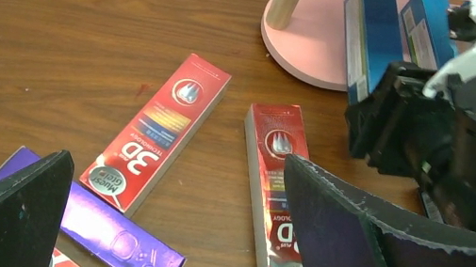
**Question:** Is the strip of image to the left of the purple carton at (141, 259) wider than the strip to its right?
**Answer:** no

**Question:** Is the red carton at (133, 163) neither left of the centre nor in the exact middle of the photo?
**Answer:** no

